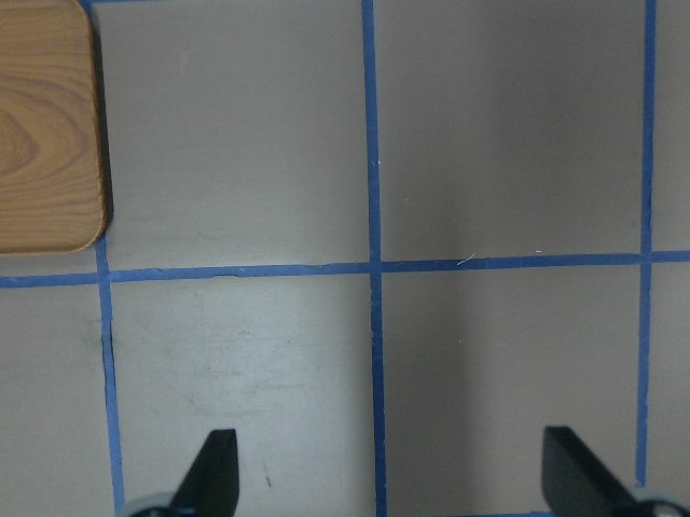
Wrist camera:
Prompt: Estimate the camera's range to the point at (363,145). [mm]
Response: 434

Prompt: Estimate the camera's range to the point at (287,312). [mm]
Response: 446

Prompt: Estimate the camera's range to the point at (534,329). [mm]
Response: 448

